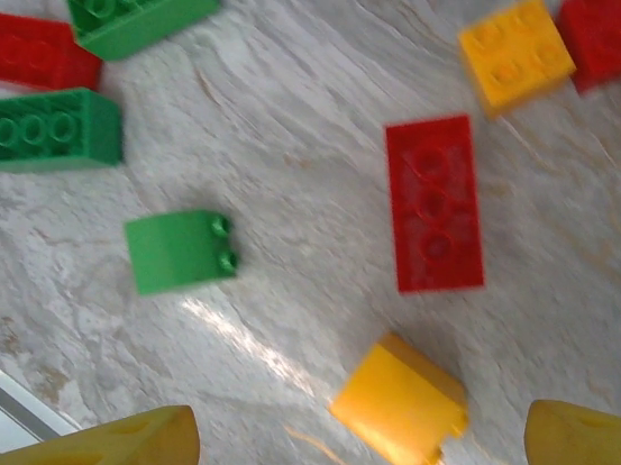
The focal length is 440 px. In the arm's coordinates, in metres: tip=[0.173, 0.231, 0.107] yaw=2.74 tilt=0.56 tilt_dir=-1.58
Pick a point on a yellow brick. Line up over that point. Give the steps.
Yellow brick: at (400, 406)
Where the gripper would land: (402, 371)
Offset right in the image ≈ -0.001 m
Offset up in the image ≈ -0.012 m
Image right, in the arm's axes = (cos(yaw), sin(yaw)) = (cos(2.74), sin(2.74)) = (-0.920, 0.391)
Image up, in the arm's axes = (-sin(yaw), cos(yaw)) = (-0.391, -0.920)
Move = offset right × image right + offset up × image up = -0.001 × (-0.920, 0.391) + (-0.012) × (-0.391, -0.920) = (0.006, 0.011) m
Target = tip + move = (0.173, 0.231) + (0.006, 0.011) = (0.179, 0.242) m
Length of the move = √(0.006² + 0.011²) = 0.013 m
Already lined up (within 0.02 m)? 0.013 < 0.02, so yes
